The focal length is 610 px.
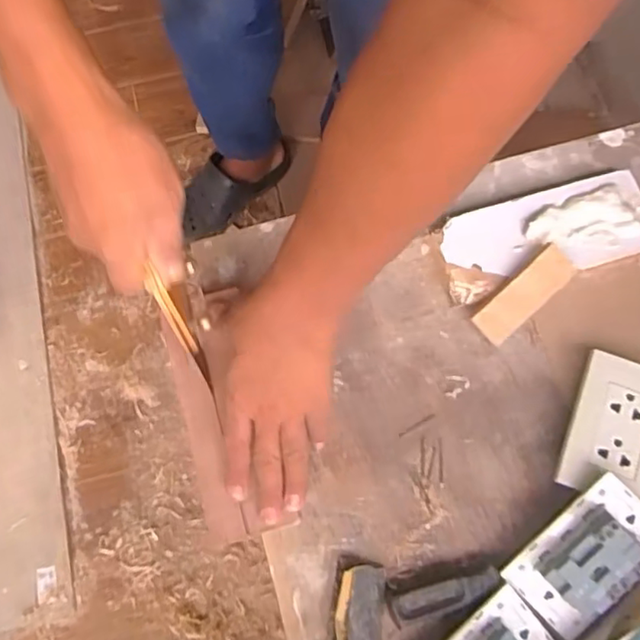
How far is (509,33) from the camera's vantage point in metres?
0.206

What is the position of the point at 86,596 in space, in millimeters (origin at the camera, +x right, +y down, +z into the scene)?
(-358, 420, 933)

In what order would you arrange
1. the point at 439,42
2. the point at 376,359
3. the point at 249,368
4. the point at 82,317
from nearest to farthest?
1. the point at 439,42
2. the point at 249,368
3. the point at 376,359
4. the point at 82,317

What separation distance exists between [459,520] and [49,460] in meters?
0.719

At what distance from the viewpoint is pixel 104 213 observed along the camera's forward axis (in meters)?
0.363

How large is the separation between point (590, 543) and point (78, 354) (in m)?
0.836

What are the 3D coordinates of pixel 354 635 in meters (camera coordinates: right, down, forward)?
(0.025, 0.241, 0.486)

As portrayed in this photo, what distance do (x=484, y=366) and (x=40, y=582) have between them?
0.770 meters

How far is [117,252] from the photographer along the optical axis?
0.381 m

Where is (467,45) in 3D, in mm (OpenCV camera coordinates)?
(52, -98, 216)

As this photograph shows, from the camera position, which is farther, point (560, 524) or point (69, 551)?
point (69, 551)

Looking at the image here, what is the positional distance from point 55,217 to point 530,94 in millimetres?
1040

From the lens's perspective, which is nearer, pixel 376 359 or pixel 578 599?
pixel 578 599

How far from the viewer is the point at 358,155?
0.273 metres

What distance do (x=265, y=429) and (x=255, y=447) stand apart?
0.059ft

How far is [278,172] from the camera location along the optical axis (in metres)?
1.093

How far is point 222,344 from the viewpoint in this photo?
52.5 centimetres

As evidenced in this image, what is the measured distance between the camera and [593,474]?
50.9 centimetres

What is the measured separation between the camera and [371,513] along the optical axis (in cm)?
52.2

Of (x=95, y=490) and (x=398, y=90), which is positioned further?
(x=95, y=490)

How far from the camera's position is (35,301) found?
1050 mm

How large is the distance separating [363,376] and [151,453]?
0.572 m

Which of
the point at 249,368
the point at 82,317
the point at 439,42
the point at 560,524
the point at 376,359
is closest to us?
the point at 439,42
